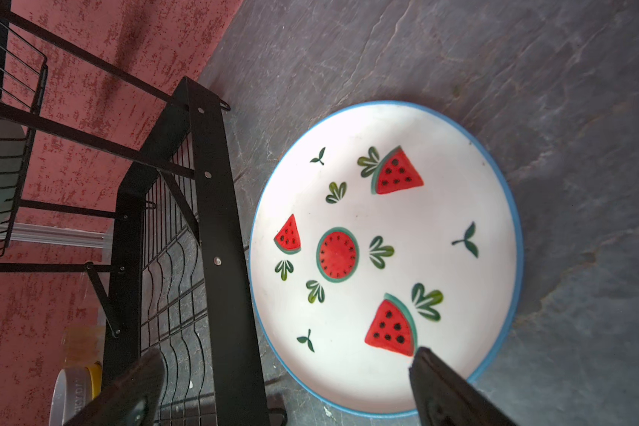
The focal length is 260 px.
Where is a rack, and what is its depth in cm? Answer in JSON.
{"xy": [181, 279], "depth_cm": 36.5}
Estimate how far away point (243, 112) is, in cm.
35.1
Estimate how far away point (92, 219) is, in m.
0.791
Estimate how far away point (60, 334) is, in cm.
69.1
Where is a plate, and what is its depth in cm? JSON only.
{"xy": [384, 261], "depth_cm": 17.8}
